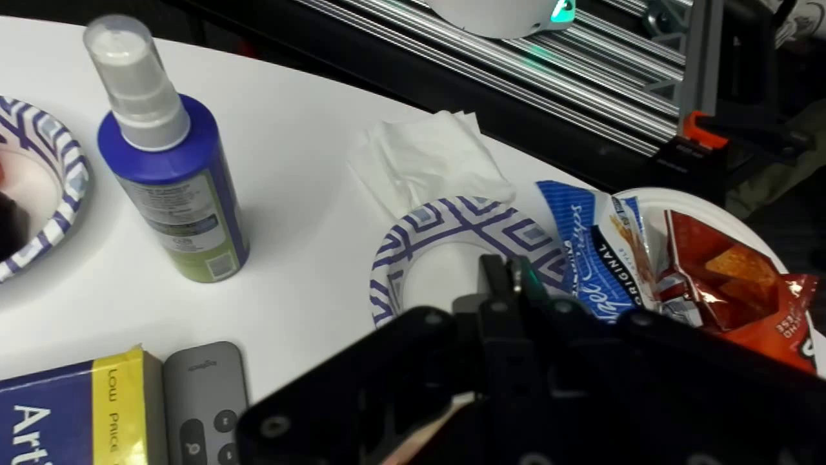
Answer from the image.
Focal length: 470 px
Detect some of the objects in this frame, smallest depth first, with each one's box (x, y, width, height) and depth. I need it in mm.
1. blue spray bottle: [84, 15, 165, 267]; 209 mm
2. blue and yellow book: [0, 347, 168, 118]; 245 mm
3. gray remote control: [163, 342, 85, 123]; 290 mm
4. blue chip bag: [538, 181, 122, 142]; 300 mm
5. patterned paper bowl: [0, 96, 89, 188]; 334 mm
6. red chip bag: [658, 211, 160, 162]; 358 mm
7. patterned paper plate: [370, 196, 195, 131]; 371 mm
8. white napkin: [349, 111, 166, 108]; 388 mm

